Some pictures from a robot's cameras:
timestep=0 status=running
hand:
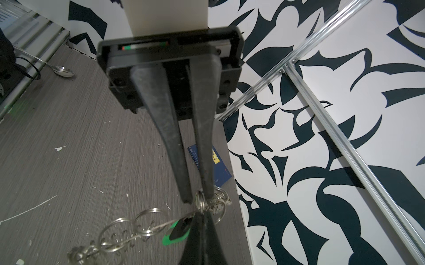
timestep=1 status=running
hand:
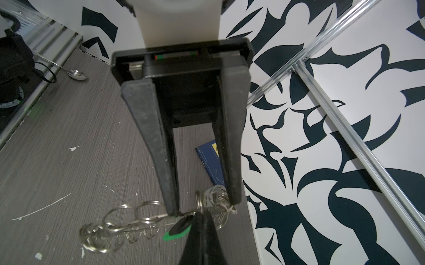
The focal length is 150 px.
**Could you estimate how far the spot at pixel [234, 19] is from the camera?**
51.8 centimetres

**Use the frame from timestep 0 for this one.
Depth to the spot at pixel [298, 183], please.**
51.8 centimetres

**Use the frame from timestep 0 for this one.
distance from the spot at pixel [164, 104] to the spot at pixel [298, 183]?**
58.7 centimetres

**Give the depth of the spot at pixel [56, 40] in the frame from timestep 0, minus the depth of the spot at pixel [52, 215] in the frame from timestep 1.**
17.6 centimetres

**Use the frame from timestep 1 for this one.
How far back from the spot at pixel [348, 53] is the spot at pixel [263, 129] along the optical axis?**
19.4 centimetres

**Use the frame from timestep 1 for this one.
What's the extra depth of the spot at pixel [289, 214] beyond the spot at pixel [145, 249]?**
18.2 centimetres

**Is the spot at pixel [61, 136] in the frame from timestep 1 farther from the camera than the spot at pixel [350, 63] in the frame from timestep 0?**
no

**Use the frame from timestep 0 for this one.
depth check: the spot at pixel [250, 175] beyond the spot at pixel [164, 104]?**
yes

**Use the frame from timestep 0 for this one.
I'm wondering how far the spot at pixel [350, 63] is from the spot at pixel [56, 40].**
93.7 centimetres

